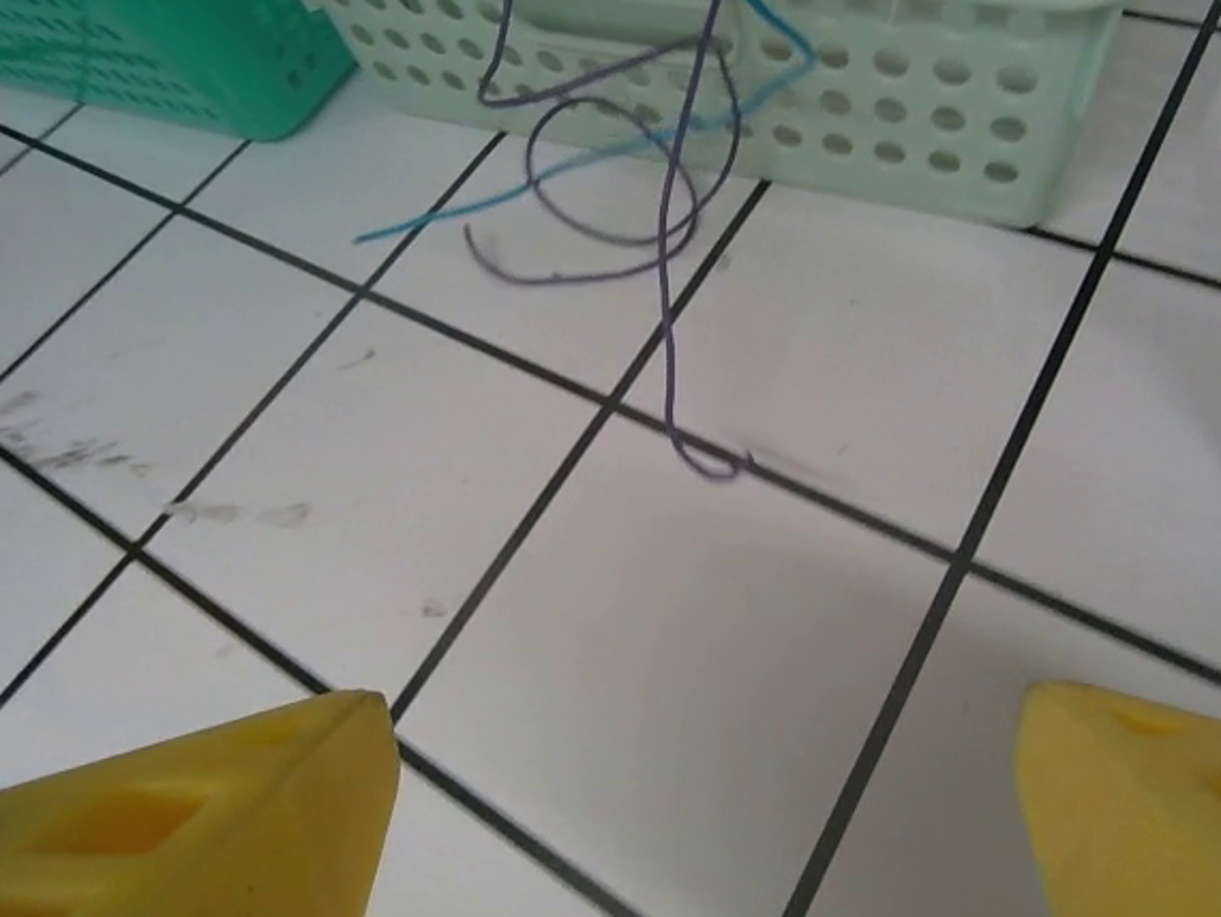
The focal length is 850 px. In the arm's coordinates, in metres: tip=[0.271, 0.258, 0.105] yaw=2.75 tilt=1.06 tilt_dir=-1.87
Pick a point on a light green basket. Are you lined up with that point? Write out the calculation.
Light green basket: pixel (965, 41)
Going straight down, the gripper lands at: (783, 843)
Error right in the picture ~ 0.059 m
Error up in the picture ~ 0.151 m
Picture right, in the arm's axes = (cos(yaw), sin(yaw)) = (cos(2.75), sin(2.75)) = (-0.924, 0.382)
Picture up, in the arm's axes = (-sin(yaw), cos(yaw)) = (-0.382, -0.924)
Move = error right * picture right + error up * picture up = 0.059 * (-0.924, 0.382) + 0.151 * (-0.382, -0.924) = (-0.112, -0.117) m
Goal = tip + move = (0.271, 0.258) + (-0.112, -0.117) = (0.159, 0.141) m
Length of the move = sqrt((-0.112)**2 + (-0.117)**2) = 0.162 m
Lined up (within 0.02 m)? 0.162 >= 0.02, so no
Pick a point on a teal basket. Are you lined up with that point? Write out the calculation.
Teal basket: pixel (144, 5)
Going straight down, the gripper lands at: (783, 843)
Error right in the picture ~ -0.164 m
Error up in the picture ~ 0.219 m
Picture right, in the arm's axes = (cos(yaw), sin(yaw)) = (cos(2.75), sin(2.75)) = (-0.924, 0.382)
Picture up, in the arm's axes = (-sin(yaw), cos(yaw)) = (-0.382, -0.924)
Move = error right * picture right + error up * picture up = -0.164 * (-0.924, 0.382) + 0.219 * (-0.382, -0.924) = (0.068, -0.265) m
Goal = tip + move = (0.271, 0.258) + (0.068, -0.265) = (0.339, -0.007) m
Length of the move = sqrt(0.068**2 + (-0.265)**2) = 0.274 m
Lined up (within 0.02 m)? 0.274 >= 0.02, so no
